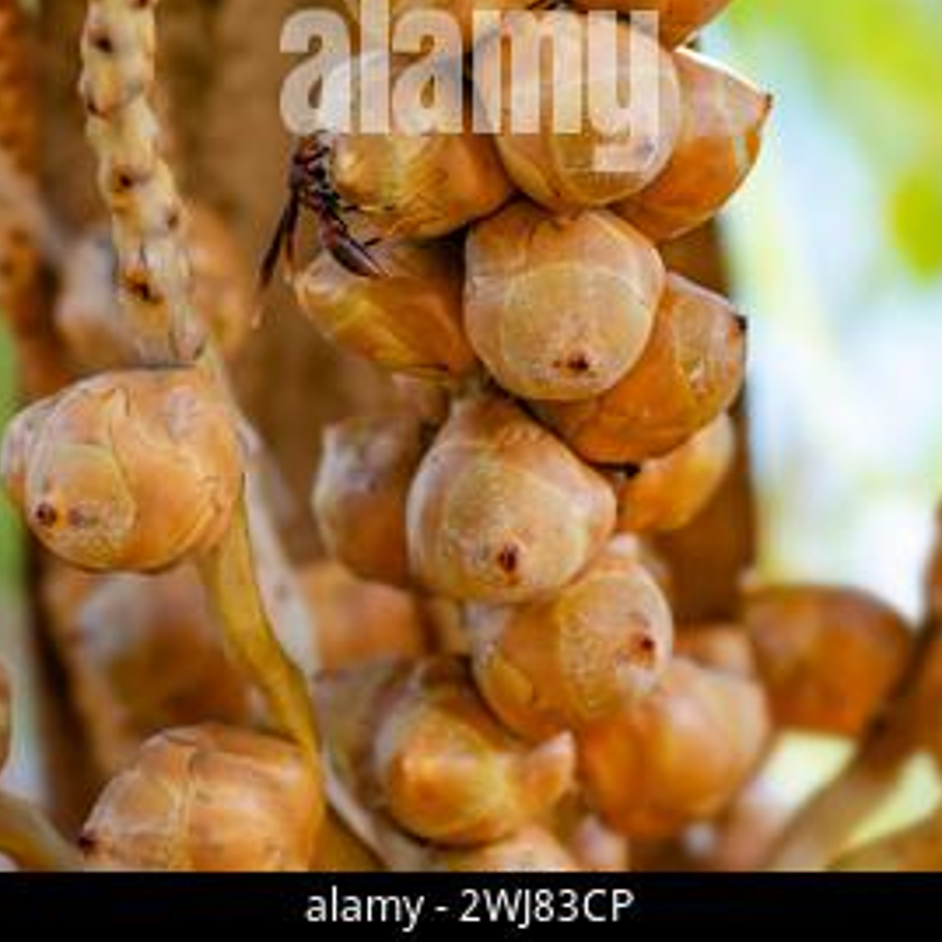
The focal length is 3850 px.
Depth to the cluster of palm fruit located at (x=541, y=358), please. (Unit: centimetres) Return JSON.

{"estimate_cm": 47.1}

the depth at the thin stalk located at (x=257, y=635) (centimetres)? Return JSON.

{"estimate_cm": 49.7}

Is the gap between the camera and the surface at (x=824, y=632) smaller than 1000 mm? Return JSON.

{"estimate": true}

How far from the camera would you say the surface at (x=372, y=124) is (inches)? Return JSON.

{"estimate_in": 18.4}

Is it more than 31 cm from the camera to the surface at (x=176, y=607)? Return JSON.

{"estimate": true}

